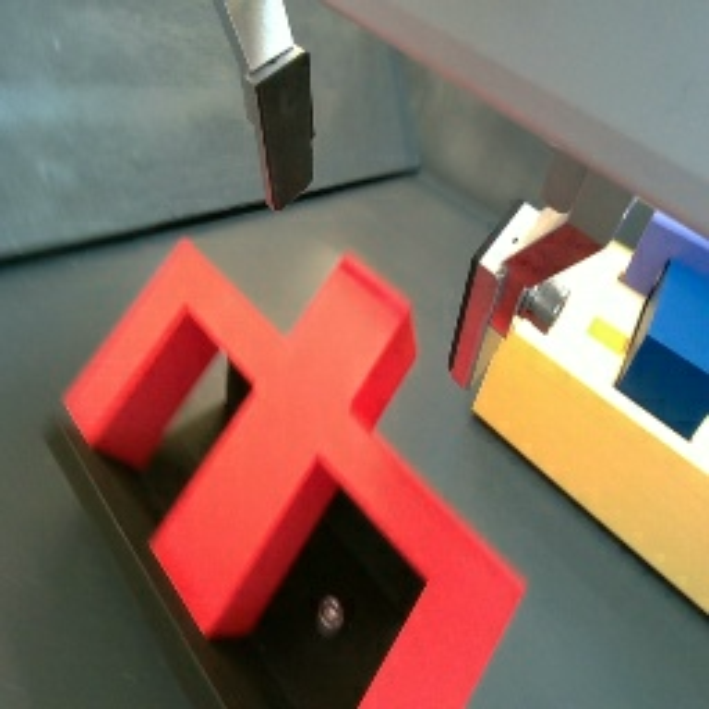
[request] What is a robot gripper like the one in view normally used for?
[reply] It is normally used for grasping, holding and moving objects.
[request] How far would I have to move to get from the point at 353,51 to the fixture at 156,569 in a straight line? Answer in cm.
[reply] ~49.9 cm
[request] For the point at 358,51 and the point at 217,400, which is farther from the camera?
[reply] the point at 358,51
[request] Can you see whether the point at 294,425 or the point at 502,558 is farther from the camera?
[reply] the point at 502,558
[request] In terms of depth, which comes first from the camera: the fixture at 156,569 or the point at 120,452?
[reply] the fixture at 156,569
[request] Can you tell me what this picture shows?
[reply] A bright red angular piece with several arms sits on a dark base on a grey surface, with a yellow-sided box holding blue and purple pieces to the right and gripper parts in view.
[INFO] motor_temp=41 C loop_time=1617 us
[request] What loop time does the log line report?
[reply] The log line reports a loop time of 1617 us.
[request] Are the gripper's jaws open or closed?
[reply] The jaws are open, with a clear gap between them.
